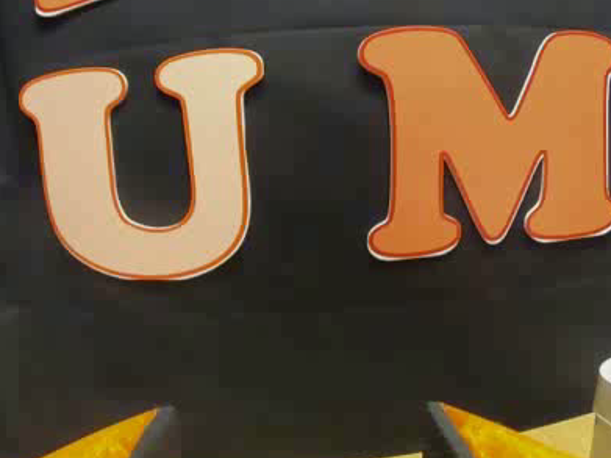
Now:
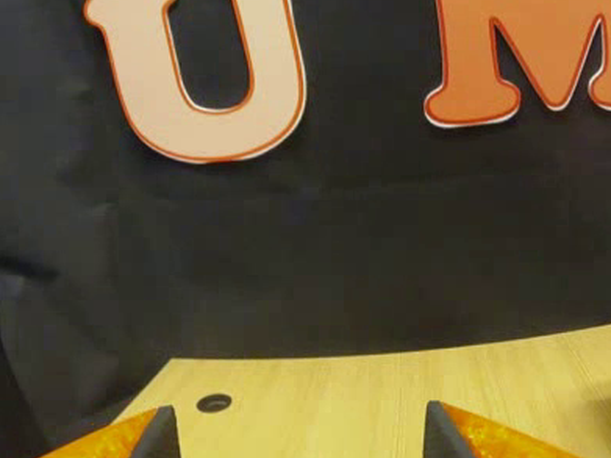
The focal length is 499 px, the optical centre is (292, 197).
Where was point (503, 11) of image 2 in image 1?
[454, 146]
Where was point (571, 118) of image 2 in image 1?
[503, 249]
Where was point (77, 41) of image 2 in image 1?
[5, 129]
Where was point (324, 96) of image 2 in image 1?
[265, 221]
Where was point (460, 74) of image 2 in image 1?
[405, 208]
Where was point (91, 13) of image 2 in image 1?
[26, 101]
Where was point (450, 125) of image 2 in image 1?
[391, 258]
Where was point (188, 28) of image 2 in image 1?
[131, 135]
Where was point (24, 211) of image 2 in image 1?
out of view
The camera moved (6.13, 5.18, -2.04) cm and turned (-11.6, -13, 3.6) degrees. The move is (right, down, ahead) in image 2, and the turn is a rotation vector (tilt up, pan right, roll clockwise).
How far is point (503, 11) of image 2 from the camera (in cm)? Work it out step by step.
Match in image 1: (454, 146)
Lens distortion: too large to triangulate
Depth ~ 51.5 cm
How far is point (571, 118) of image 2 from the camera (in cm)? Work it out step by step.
Match in image 1: (503, 249)
Lens distortion: too large to triangulate
Depth ~ 54.1 cm
